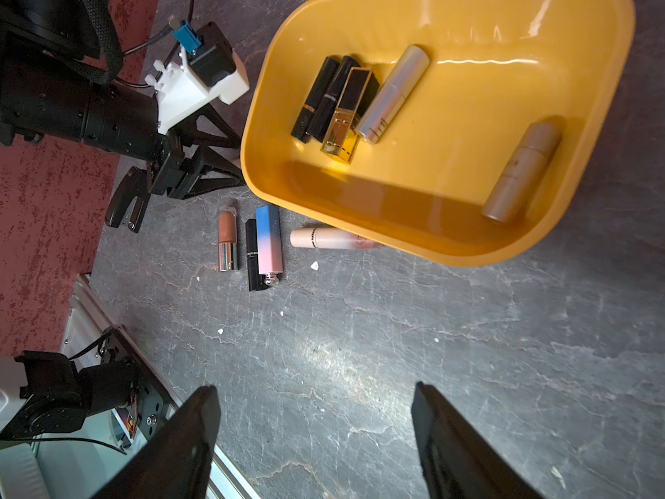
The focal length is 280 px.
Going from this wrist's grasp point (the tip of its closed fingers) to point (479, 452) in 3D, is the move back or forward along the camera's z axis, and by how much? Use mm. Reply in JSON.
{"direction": "back", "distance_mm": 27}

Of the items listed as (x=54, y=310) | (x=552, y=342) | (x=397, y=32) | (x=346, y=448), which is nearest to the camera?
(x=552, y=342)

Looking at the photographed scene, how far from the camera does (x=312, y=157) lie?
29.7 centimetres

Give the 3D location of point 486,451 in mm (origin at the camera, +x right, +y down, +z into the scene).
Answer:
(36, 44, 70)

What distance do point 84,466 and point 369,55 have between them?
0.77m

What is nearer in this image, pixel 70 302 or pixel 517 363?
pixel 517 363

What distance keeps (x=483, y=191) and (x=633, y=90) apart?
96mm

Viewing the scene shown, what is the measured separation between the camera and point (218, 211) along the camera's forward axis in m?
0.37

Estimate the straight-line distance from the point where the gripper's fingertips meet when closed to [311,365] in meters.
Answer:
0.20

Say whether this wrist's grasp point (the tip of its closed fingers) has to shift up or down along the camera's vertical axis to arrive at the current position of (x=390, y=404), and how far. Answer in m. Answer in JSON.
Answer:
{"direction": "down", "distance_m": 0.073}

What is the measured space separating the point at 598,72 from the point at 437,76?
114 mm

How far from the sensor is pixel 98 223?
23.07 inches

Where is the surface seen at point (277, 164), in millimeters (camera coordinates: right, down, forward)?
(-60, -83, 290)

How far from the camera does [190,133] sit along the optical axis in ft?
0.88

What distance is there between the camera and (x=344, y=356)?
0.27m

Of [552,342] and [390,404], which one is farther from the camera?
[390,404]

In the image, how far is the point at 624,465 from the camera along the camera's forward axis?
17.8 cm

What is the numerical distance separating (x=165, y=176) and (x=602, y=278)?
350 mm

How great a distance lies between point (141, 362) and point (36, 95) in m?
0.37

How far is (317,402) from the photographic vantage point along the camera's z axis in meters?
0.28

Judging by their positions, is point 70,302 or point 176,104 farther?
point 70,302

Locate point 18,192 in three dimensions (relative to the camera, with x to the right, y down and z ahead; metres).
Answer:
(-0.575, -0.096, 0.466)

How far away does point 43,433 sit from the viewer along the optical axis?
1.033 ft

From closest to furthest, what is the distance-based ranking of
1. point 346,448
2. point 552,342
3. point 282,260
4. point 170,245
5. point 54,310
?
point 552,342 → point 346,448 → point 282,260 → point 170,245 → point 54,310

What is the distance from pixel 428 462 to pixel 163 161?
0.29 metres

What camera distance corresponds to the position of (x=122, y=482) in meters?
0.06

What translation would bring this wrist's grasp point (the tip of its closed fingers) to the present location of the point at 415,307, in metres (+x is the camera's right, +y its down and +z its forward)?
(0.074, -0.004, 0.144)
